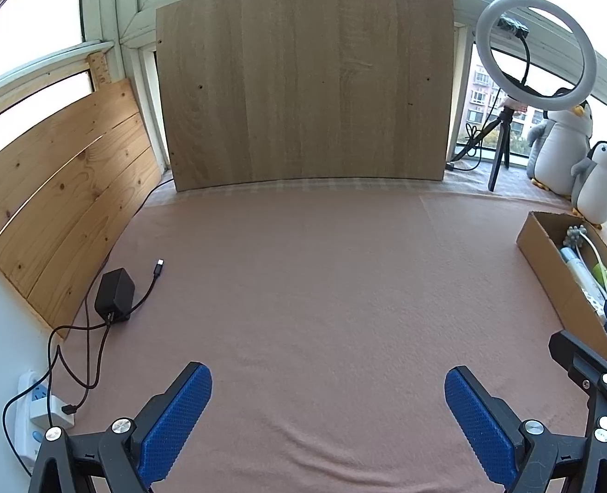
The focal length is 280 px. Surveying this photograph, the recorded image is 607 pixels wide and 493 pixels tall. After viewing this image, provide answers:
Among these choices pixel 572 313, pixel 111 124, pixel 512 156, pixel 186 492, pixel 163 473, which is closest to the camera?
pixel 163 473

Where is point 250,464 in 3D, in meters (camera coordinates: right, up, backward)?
(-0.051, -0.184, -0.189)

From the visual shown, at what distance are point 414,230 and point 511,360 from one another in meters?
0.231

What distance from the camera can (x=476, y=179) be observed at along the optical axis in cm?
52.7

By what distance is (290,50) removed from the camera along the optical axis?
0.408m

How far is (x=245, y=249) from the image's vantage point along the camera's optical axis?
393mm

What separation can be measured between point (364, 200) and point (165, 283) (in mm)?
334

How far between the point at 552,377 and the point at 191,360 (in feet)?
1.345

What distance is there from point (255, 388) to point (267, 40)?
1.695 ft

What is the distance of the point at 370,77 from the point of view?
0.427 m

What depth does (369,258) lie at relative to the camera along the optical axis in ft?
1.189

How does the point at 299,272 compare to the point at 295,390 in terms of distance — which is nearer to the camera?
the point at 295,390

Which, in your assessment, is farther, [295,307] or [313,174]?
[313,174]

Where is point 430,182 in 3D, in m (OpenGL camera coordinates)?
(0.245, 0.132, -0.511)

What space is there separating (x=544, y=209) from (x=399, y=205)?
13.69 inches

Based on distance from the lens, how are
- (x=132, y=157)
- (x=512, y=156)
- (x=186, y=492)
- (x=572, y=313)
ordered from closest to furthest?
(x=186, y=492) < (x=572, y=313) < (x=132, y=157) < (x=512, y=156)

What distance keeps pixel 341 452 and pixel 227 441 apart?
0.102 meters

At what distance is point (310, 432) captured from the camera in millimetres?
209

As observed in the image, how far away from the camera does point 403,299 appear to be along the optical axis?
1.016 feet

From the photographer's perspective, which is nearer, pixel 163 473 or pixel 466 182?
pixel 163 473

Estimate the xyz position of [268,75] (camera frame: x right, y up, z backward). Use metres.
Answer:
(-0.066, 0.300, -0.433)

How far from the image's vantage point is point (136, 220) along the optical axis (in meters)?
0.488

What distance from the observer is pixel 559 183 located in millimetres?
474
